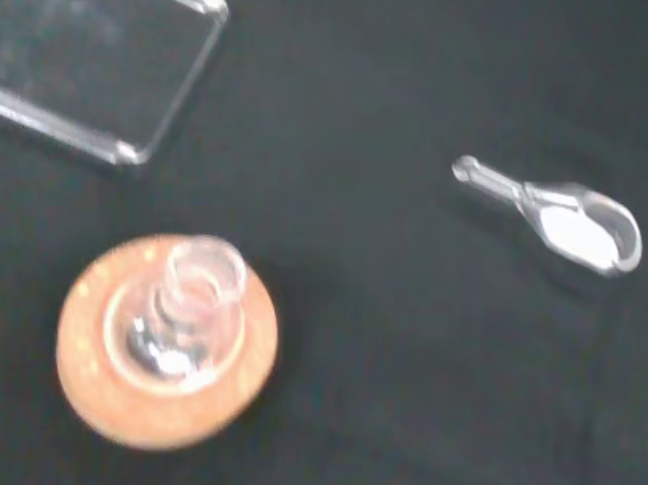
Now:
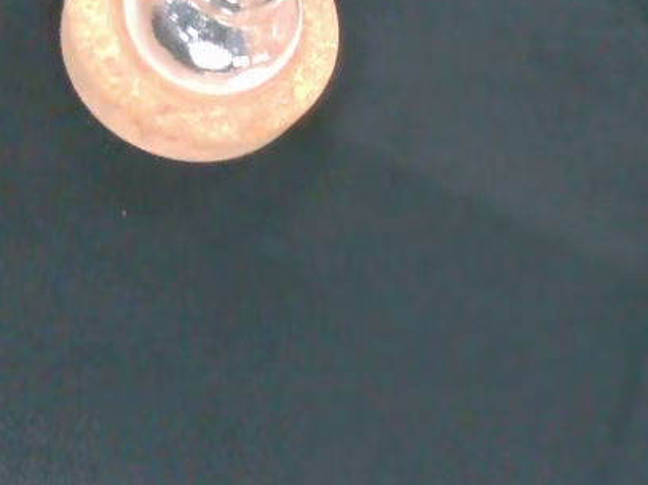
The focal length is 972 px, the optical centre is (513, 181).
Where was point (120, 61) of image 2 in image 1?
[98, 376]
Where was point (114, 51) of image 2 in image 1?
[94, 369]
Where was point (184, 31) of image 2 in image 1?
[150, 347]
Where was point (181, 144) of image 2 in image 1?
[145, 437]
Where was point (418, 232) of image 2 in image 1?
out of view
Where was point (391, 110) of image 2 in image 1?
[328, 388]
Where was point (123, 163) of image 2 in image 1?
[103, 454]
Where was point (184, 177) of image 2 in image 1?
[151, 462]
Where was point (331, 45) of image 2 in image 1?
[270, 346]
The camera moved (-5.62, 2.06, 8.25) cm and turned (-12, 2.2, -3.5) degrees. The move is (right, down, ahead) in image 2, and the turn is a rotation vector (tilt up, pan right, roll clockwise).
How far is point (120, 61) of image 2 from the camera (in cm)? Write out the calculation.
Same point in image 1: (98, 376)
Lens distortion: small
With the camera's turn undone = (98, 376) rotated by (12, -2.2, 3.5) degrees = (56, 145)
Shift in y = 145 − 61 = 84 px
Pixels from centre = 145 − 181 = -36 px
Depth = (focal length × move down − pixels from centre × move ahead) ÷ shift = (972 × 2.06 − (-36) × 8.25) ÷ 84 = (2002.32 − (-297)) ÷ 84 = 2299.32 ÷ 84 = 27.4 cm
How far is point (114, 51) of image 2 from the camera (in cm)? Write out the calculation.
Same point in image 1: (94, 369)
Lens distortion: small
With the camera's turn undone = (94, 369) rotated by (12, -2.2, 3.5) degrees = (51, 138)
Shift in y = 138 − 51 = 87 px
Pixels from centre = 138 − 181 = -43 px
Depth = (focal length × move down − pixels from centre × move ahead) ÷ shift = (972 × 2.06 − (-43) × 8.25) ÷ 87 = (2002.32 − (-354.75)) ÷ 87 = 2357.07 ÷ 87 = 27.1 cm
